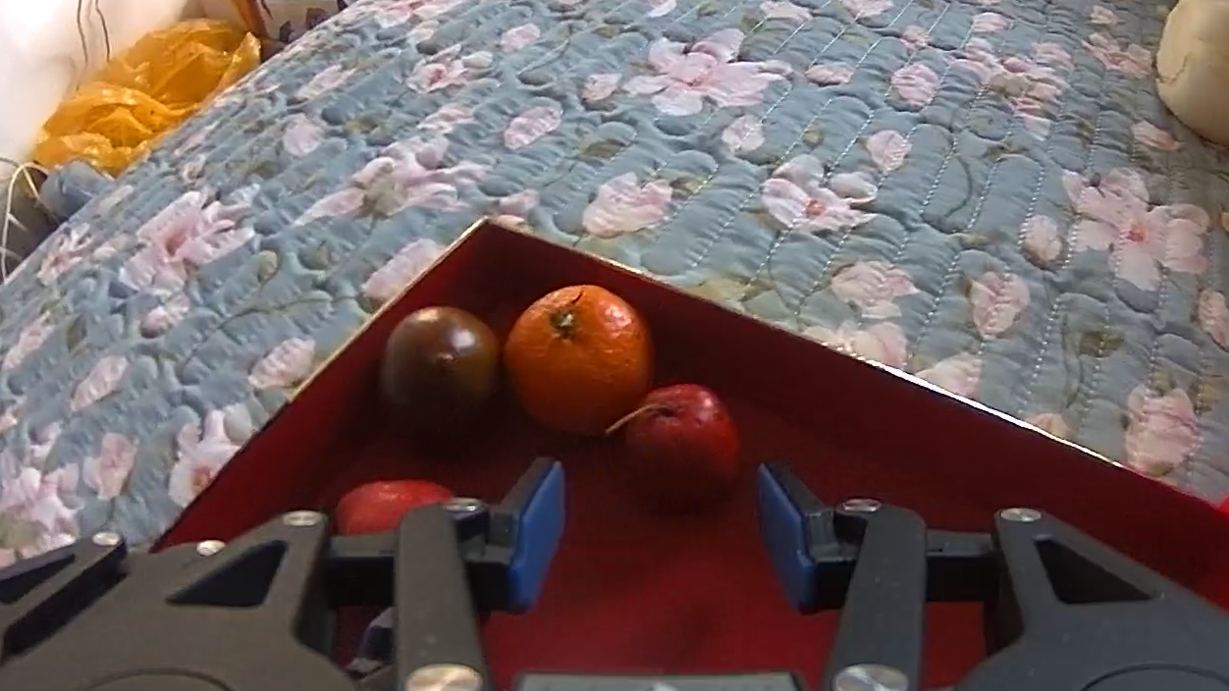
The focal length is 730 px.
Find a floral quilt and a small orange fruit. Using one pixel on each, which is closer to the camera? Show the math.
Floral quilt: pixel (901, 142), depth ≈ 28.5 cm
Small orange fruit: pixel (579, 354), depth ≈ 18.6 cm
Depths: 18.6 < 28.5
Answer: small orange fruit
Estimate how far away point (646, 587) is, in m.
0.169
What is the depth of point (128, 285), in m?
0.256
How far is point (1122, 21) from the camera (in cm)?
35.2
